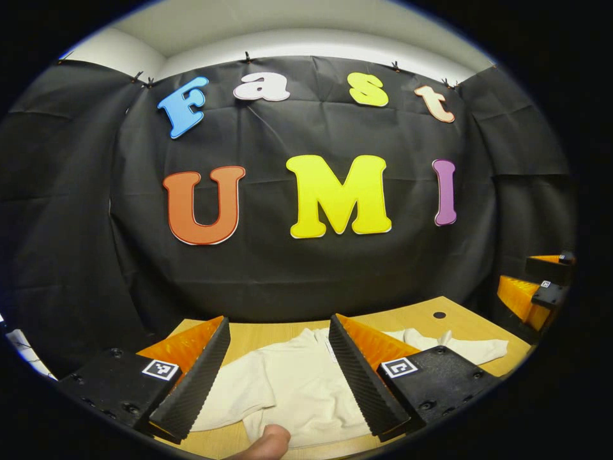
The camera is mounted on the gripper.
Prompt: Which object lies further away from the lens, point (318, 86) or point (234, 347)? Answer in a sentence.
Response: Of point (318, 86) and point (234, 347), the camera is farther from point (318, 86).

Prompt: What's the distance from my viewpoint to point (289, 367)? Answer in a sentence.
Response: The camera is separated from point (289, 367) by 39.6 cm.

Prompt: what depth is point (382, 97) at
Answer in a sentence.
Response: Relative to the camera, point (382, 97) sits at a depth of 65.2 cm.

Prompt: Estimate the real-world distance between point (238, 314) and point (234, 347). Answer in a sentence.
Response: As the crow flies, point (238, 314) to point (234, 347) is 16.4 cm.

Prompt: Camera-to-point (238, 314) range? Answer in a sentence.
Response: The camera is separated from point (238, 314) by 62.8 cm.

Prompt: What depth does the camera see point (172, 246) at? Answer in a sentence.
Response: The camera sees point (172, 246) at a depth of 59.0 cm.

